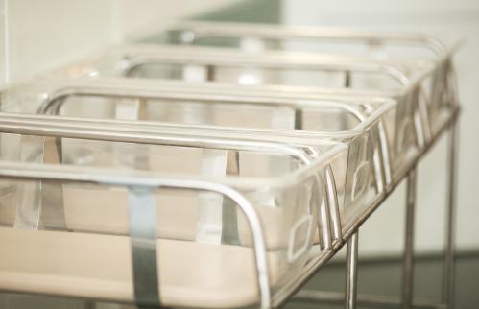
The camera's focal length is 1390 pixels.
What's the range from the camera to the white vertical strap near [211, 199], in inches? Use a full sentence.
The white vertical strap near [211, 199] has a depth from the camera of 106.2 inches.
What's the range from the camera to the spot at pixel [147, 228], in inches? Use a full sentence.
The spot at pixel [147, 228] has a depth from the camera of 102.6 inches.
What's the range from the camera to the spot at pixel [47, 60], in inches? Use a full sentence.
The spot at pixel [47, 60] has a depth from the camera of 153.0 inches.
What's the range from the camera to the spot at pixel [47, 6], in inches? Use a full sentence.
The spot at pixel [47, 6] has a depth from the camera of 151.8 inches.
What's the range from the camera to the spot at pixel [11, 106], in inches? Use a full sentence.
The spot at pixel [11, 106] has a depth from the camera of 132.4 inches.
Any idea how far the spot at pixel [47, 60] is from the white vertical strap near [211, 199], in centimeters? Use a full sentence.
distance from the spot at pixel [47, 60] to the white vertical strap near [211, 199] is roughly 132.9 centimeters
